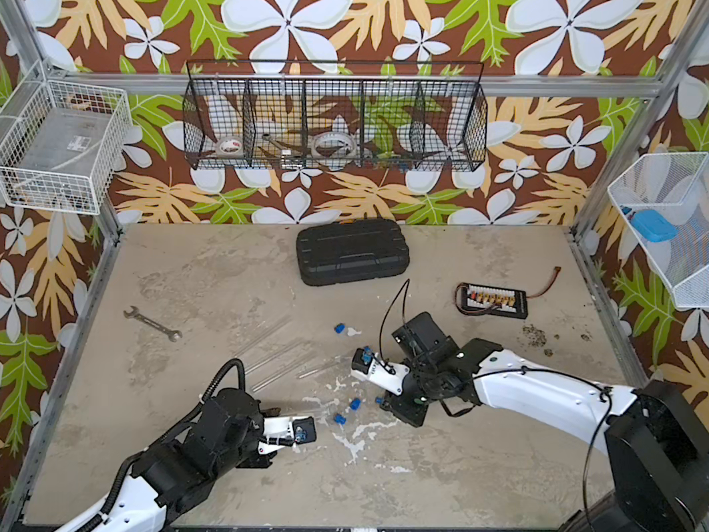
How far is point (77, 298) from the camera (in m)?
1.106
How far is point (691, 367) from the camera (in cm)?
89.4
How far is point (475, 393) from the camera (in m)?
0.633
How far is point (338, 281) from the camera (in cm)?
112.1
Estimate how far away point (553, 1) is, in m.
0.847
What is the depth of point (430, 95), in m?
0.951
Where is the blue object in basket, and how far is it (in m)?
(654, 226), 0.872 m
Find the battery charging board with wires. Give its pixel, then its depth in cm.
(472, 297), 107.9 cm
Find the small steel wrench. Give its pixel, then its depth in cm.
(133, 312), 107.6 cm
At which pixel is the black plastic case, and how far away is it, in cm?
(344, 250), 110.2 cm
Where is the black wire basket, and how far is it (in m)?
(274, 115), 1.018 m
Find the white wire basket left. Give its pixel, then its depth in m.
(57, 142), 0.870 m
